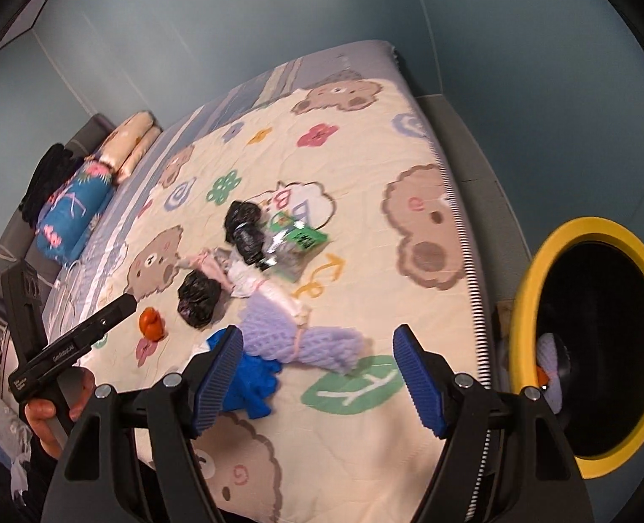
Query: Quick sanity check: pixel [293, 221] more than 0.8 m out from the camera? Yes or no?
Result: No
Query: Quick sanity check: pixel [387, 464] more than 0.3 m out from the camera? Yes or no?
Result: No
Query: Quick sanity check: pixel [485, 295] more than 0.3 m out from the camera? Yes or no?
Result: No
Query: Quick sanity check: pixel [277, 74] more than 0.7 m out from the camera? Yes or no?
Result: Yes
